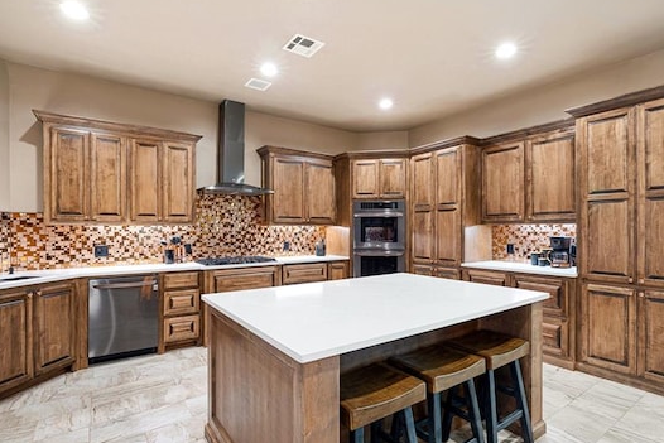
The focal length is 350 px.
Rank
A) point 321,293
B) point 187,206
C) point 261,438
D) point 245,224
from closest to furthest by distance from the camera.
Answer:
point 261,438
point 321,293
point 187,206
point 245,224

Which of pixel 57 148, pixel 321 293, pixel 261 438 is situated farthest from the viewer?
pixel 57 148

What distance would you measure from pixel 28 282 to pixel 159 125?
2162 mm

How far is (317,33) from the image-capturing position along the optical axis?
2987 mm

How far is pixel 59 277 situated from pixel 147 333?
0.96 meters

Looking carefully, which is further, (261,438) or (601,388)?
(601,388)

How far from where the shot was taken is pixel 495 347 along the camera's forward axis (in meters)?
1.99

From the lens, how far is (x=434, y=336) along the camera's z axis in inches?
84.6

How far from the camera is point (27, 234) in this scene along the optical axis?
11.8 feet

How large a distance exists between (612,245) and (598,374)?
1155 millimetres

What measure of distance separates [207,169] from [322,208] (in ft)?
5.44

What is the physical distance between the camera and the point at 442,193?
4.56 metres

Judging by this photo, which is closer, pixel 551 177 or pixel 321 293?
pixel 321 293

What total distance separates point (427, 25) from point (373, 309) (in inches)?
92.5

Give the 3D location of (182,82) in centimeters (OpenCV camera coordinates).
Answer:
(-165, -153, 402)

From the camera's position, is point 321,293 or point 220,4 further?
point 220,4

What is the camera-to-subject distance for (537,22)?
276 cm

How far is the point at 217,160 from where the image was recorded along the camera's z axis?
4677 mm

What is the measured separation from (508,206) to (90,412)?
4.43m

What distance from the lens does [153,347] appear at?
3.70m

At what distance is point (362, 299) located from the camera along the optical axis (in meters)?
2.03

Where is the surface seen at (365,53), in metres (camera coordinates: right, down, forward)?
(0.32, -1.55, 3.33)

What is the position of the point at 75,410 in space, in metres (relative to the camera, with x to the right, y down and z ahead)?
(-1.89, 1.40, 2.61)
